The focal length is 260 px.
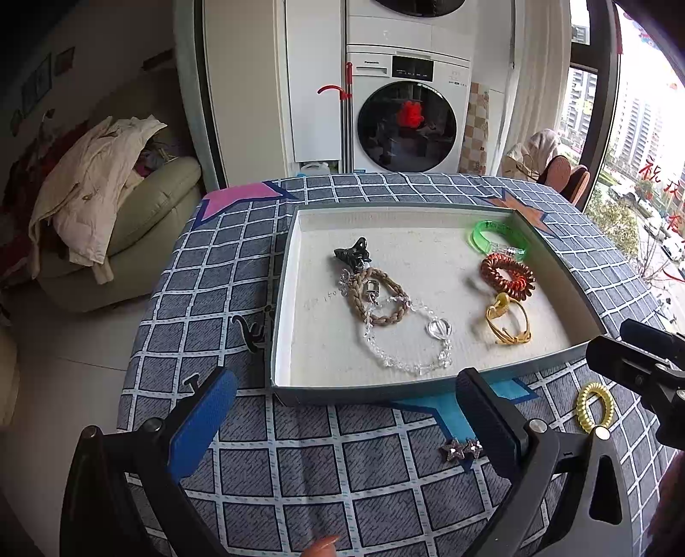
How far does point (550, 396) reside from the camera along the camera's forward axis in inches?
6.25

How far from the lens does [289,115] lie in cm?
99.5

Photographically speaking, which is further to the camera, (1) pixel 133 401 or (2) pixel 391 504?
(1) pixel 133 401

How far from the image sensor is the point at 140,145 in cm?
64.3

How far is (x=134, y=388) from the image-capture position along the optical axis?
0.166m

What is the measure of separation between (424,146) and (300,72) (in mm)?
696

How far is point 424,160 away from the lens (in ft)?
3.891

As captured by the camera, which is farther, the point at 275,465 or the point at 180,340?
the point at 180,340

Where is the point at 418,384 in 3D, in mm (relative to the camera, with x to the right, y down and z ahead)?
(43, 54, 145)

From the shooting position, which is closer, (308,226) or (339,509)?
(339,509)

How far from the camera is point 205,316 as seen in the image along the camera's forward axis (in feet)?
0.737

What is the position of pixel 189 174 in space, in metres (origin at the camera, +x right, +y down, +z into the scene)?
(-0.573, -0.436, 0.777)

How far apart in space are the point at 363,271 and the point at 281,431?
0.152 meters

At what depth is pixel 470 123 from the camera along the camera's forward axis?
1.071m

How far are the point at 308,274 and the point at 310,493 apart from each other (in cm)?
19.1

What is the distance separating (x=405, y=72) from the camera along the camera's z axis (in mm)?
854

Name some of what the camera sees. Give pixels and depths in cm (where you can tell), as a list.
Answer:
- white washing machine [407,115]: 101.1 cm
- braided brown bracelet [379,300]
- clear crystal bracelet [407,342]

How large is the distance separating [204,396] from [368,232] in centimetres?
25.6
